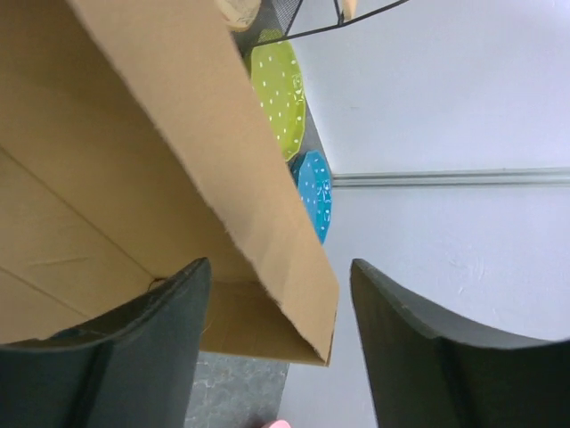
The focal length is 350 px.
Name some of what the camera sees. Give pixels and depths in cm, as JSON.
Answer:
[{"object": "upright cardboard wall", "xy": [179, 107], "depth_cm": 10.6}]

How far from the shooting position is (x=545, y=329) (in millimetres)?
570

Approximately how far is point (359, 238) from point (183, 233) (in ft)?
1.937

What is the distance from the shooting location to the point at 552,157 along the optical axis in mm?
687

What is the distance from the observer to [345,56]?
62.8 centimetres

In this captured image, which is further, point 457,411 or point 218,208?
point 218,208

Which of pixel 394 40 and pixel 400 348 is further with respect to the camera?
pixel 394 40

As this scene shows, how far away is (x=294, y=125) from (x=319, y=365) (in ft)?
1.459

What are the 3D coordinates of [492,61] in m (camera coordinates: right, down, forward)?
(0.344, -0.252, 0.568)

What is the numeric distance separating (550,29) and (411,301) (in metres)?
0.627

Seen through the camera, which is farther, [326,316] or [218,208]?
[326,316]

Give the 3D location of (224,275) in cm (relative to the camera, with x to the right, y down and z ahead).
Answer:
(-4.9, 5.1, 29.5)

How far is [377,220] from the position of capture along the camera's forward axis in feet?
2.624

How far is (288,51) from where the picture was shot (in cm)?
55.6

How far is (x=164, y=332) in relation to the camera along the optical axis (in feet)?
0.301

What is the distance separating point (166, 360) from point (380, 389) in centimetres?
6.3

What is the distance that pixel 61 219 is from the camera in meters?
0.249

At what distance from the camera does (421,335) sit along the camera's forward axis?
0.235 ft
